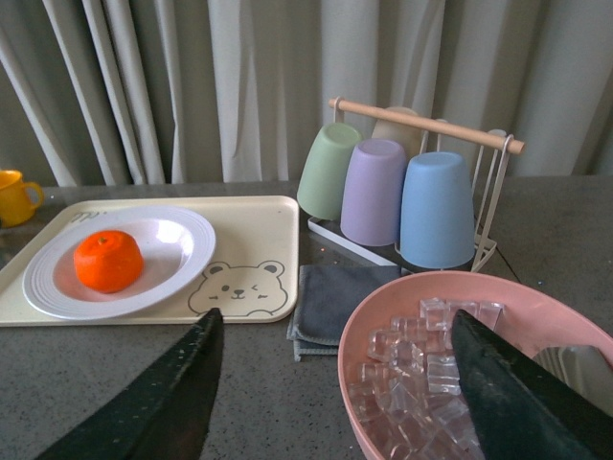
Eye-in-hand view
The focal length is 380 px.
<question>Please estimate the fingertips' distance from the orange. In m, please. Answer in a sentence.</question>
<answer>Distance is 0.390 m.</answer>
<question>In this image, how far are the gripper's fingertips from the cream bear tray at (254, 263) (m)? Answer in a sentence.</question>
<answer>It measures 0.400 m.</answer>
